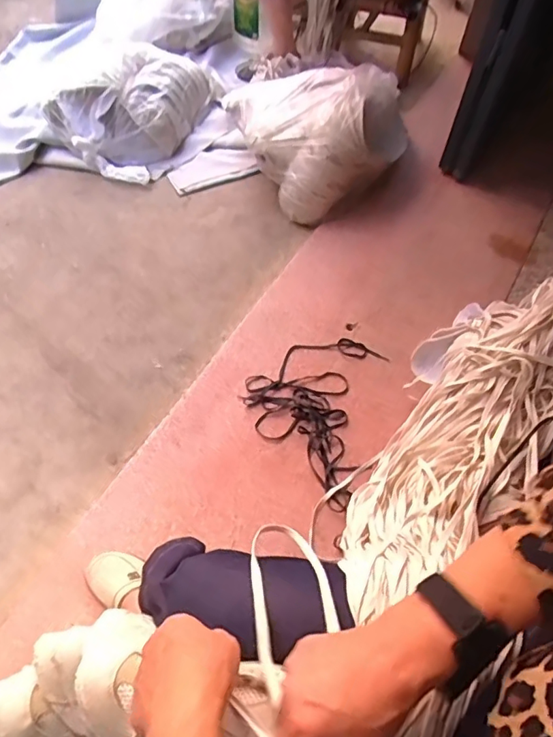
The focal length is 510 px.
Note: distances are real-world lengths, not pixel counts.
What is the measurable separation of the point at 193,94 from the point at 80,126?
373 millimetres

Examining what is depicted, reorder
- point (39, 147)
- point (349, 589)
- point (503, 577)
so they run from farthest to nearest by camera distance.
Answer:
point (39, 147) > point (349, 589) > point (503, 577)

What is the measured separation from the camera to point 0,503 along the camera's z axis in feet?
3.078

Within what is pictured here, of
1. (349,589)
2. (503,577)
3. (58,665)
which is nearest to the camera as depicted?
(503,577)

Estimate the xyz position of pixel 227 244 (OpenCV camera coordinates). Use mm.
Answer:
(-130, -328, 1348)

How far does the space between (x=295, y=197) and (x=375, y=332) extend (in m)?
0.444

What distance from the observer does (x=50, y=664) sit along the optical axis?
548mm

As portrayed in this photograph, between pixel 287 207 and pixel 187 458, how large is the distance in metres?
0.752

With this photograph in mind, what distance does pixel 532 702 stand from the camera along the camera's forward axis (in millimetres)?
286

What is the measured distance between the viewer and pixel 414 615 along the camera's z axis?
13.11 inches

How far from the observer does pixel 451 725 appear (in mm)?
379

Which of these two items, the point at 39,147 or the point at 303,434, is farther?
the point at 39,147

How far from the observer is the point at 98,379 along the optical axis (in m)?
1.097

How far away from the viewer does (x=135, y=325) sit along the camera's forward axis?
3.835 feet

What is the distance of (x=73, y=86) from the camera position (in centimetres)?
146.4

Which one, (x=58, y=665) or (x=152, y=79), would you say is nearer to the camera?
(x=58, y=665)

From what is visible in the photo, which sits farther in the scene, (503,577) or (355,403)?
(355,403)

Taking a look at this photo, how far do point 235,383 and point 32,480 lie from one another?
43.2cm

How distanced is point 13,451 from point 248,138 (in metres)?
0.980

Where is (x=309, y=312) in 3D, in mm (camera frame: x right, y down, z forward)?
(77, -129, 1183)

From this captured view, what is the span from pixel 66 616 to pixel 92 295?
0.724 m

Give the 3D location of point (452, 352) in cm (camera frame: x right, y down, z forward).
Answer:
(28.7, -2.6, 83.3)

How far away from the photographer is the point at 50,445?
3.305ft
